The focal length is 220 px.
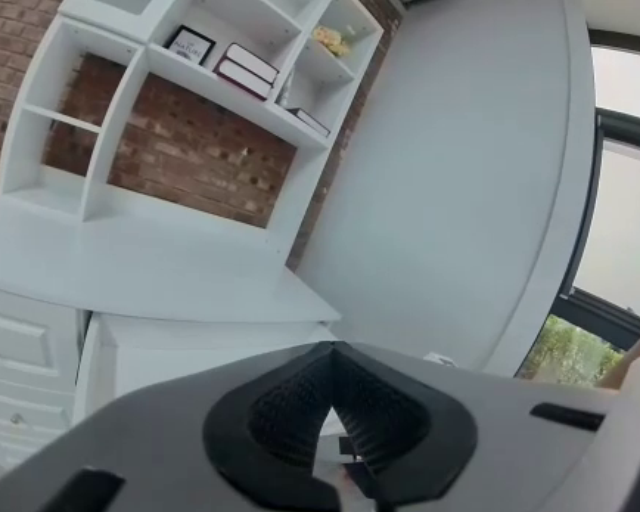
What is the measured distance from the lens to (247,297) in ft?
1.82

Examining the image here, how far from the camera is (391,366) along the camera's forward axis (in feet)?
0.28

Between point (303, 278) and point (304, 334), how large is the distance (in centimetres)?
68.2

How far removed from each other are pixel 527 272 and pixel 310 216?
1.05 m

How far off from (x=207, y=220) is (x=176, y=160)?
0.28m

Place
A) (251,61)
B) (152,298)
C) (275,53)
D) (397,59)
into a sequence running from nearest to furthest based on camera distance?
(152,298), (251,61), (275,53), (397,59)

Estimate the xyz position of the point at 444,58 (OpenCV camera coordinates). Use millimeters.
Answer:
(653, -1020, 802)

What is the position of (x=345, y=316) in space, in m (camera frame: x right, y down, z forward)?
(0.124, 0.297, 1.077)

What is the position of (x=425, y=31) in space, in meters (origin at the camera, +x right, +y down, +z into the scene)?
(0.642, -1.354, 0.882)

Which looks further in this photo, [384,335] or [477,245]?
[384,335]

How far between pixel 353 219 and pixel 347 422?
1.07 m

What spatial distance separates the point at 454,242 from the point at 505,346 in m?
0.40

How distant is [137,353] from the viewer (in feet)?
1.22

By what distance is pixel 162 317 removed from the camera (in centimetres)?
36.6

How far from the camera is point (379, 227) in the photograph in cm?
100.1

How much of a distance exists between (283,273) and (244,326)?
0.33 m

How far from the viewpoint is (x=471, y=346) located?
2.198ft

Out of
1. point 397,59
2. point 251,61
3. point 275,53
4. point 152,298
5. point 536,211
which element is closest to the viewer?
point 152,298

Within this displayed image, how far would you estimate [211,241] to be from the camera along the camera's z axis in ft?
2.65

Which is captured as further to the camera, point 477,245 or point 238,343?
point 477,245

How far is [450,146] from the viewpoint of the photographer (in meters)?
0.79

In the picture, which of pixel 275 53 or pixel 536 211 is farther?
pixel 275 53

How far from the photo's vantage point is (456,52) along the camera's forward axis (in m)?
0.76
